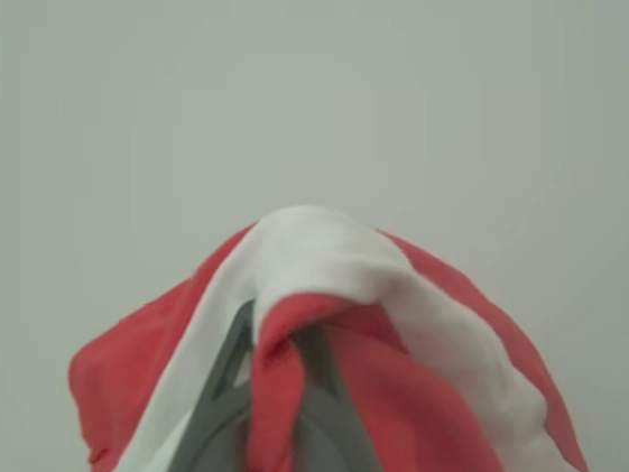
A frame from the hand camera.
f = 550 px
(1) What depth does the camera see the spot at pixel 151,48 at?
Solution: I'd say 40.2 cm.
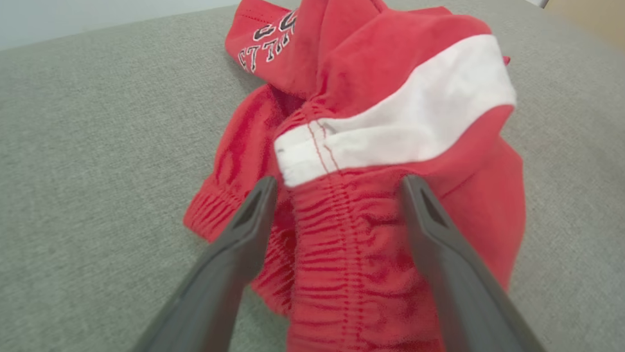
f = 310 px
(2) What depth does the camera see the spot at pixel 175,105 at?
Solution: I'd say 20.2 cm.
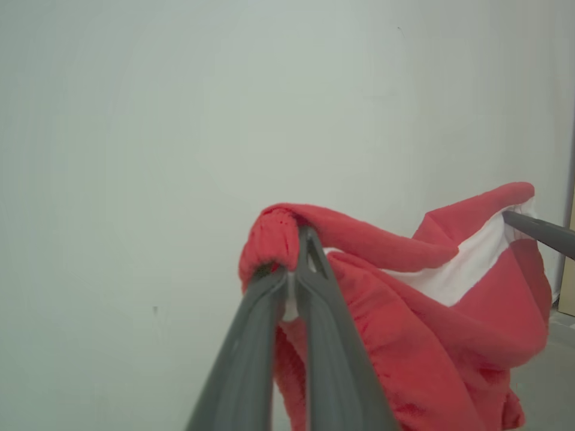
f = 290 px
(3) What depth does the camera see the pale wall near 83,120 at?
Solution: I'd say 32.0 cm.
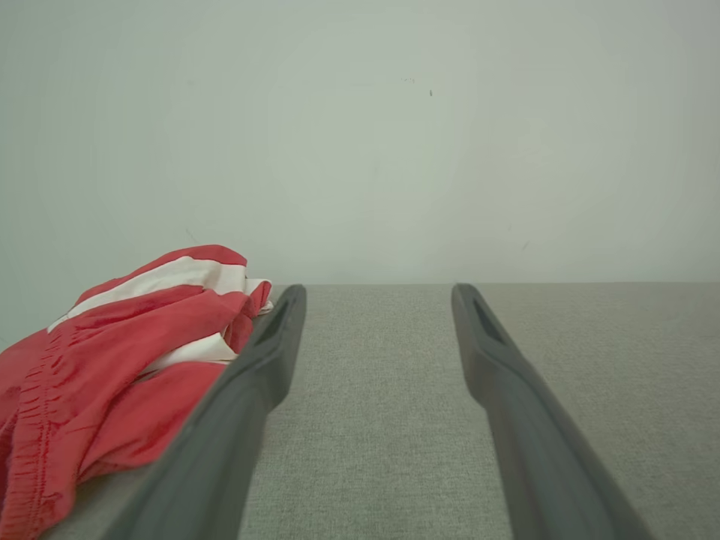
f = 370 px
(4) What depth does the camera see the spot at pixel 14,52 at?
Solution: I'd say 55.1 cm.
